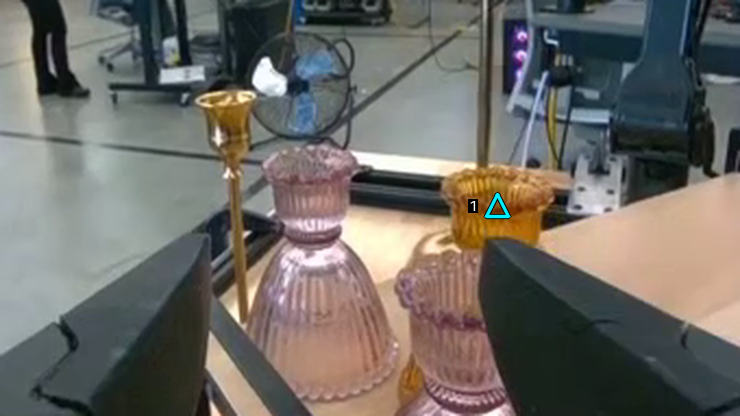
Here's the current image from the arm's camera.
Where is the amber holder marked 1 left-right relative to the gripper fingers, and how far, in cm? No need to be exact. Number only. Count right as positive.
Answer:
6
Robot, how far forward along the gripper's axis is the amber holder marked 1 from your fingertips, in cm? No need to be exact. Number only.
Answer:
12
